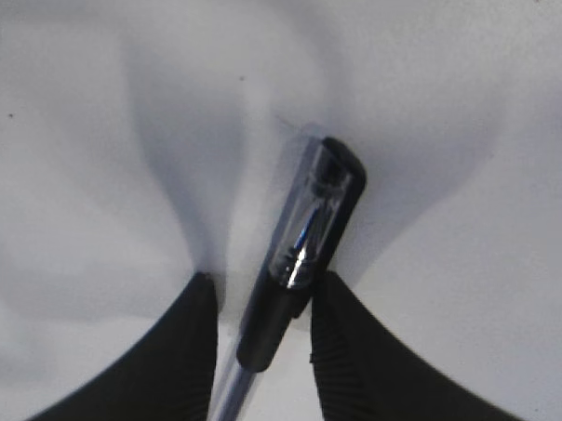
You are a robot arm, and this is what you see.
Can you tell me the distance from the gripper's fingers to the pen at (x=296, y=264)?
Estimated at 17 millimetres.
